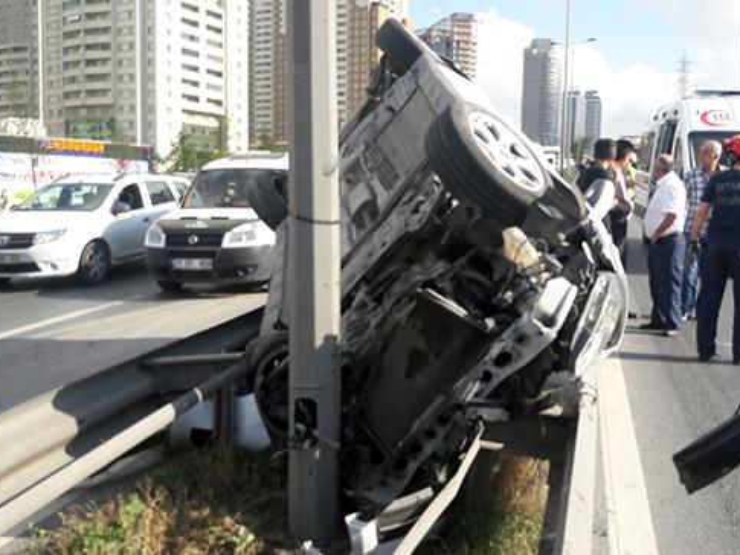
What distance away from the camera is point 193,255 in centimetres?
1062

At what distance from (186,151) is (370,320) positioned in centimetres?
6192

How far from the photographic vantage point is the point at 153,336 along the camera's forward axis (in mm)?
8514

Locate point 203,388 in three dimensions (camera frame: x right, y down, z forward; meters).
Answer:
(-0.68, 0.45, 3.48)

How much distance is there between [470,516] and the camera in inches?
145

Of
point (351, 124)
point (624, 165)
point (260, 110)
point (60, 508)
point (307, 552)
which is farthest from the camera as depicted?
point (260, 110)

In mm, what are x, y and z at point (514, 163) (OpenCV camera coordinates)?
(642, -503, 3726)

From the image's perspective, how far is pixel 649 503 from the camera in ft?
13.8

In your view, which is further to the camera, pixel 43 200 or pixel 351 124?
pixel 43 200

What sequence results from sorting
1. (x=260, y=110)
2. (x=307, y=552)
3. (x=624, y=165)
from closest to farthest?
(x=307, y=552) → (x=624, y=165) → (x=260, y=110)

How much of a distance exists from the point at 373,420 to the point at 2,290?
393 inches

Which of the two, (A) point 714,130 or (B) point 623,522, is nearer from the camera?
(B) point 623,522

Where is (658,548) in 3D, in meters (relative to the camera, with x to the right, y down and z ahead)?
(1.28, 1.20, 3.72)

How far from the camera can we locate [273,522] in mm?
3364

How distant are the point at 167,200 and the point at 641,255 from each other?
8.61 m

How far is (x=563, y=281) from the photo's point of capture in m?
3.44

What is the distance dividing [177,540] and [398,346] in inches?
45.2

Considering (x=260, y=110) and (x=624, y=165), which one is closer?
(x=624, y=165)

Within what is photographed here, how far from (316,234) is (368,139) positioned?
1.49m

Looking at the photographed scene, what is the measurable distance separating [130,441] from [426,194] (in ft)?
5.84

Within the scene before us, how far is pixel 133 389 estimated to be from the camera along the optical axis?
12.1 ft

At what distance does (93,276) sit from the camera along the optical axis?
12395mm

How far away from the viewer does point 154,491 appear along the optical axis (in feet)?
11.2
